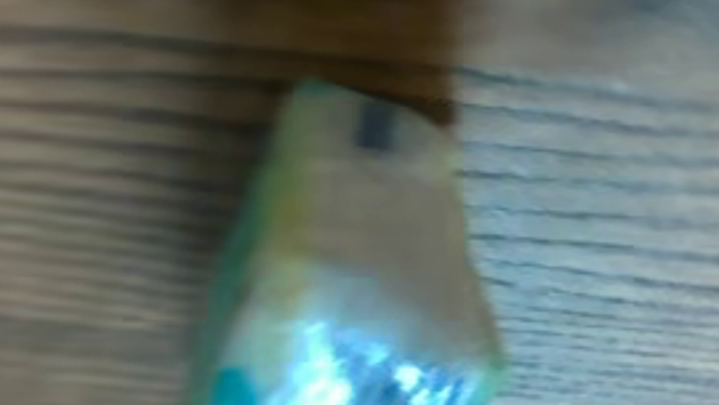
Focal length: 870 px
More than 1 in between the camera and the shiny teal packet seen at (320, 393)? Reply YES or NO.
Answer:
YES
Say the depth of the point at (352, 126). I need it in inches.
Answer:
4.6 in
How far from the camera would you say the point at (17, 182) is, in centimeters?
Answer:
14.4 cm
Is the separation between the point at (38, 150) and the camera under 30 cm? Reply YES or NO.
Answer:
YES
